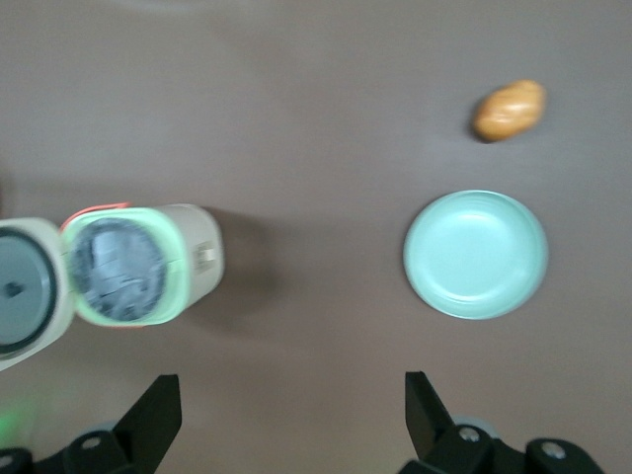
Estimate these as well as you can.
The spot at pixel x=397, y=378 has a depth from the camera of 0.642 meters.
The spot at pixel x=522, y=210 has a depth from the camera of 0.556 meters.
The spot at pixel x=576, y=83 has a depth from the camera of 0.538 meters.
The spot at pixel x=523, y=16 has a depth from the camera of 0.537 meters.
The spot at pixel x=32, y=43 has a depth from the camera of 0.668 meters.
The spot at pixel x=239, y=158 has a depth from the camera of 0.635 meters.
